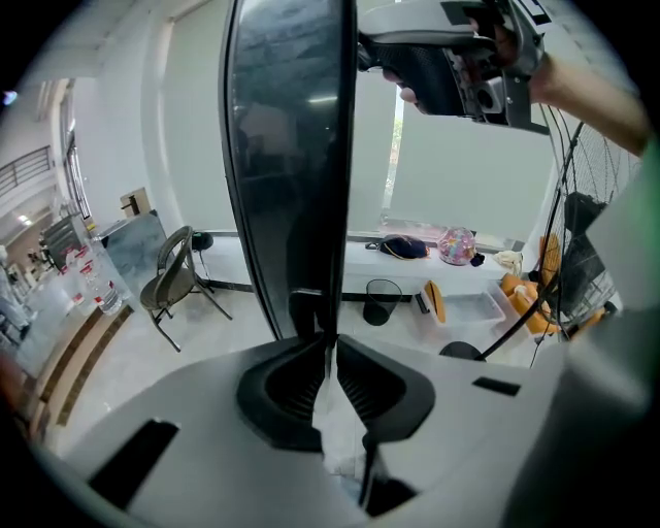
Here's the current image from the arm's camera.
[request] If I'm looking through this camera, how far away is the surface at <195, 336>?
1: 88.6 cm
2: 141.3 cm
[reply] 1: 88.6 cm
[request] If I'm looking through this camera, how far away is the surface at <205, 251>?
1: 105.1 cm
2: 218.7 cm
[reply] 1: 105.1 cm
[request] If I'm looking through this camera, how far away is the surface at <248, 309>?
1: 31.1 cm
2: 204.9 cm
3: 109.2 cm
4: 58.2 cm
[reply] 3: 109.2 cm
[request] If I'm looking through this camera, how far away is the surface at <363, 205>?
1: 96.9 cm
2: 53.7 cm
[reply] 1: 96.9 cm
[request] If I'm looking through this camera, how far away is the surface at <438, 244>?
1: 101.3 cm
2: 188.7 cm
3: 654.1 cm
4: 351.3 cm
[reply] 1: 101.3 cm
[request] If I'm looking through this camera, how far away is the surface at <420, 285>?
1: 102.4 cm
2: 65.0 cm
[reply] 1: 102.4 cm
